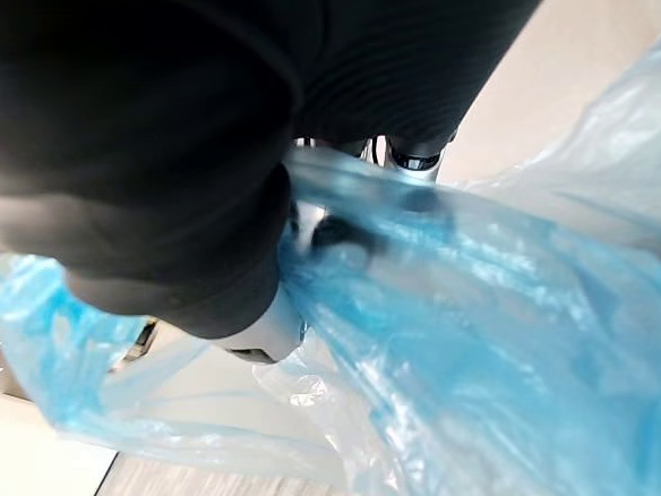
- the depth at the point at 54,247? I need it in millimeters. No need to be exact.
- Depth: 55 mm.
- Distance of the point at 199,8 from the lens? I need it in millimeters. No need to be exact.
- It's 44 mm away.
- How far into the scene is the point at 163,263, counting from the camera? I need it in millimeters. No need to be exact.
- The camera is 65 mm from the point at 163,263.
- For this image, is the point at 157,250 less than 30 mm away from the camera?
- No.
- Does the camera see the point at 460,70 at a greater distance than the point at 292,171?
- No.
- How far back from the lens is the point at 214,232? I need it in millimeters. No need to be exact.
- The depth is 65 mm.
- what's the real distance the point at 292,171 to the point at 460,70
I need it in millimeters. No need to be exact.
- 49 mm
